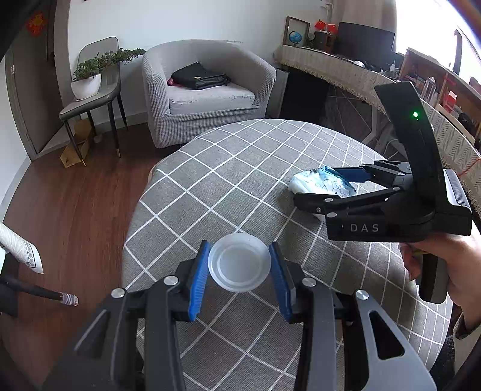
Of the pair the cloth-covered desk at pixel (x=345, y=69) and the translucent white plastic cup at pixel (x=239, y=261), the one farther out is the cloth-covered desk.
The physical width of the translucent white plastic cup at pixel (x=239, y=261) comes out to 0.04 m.
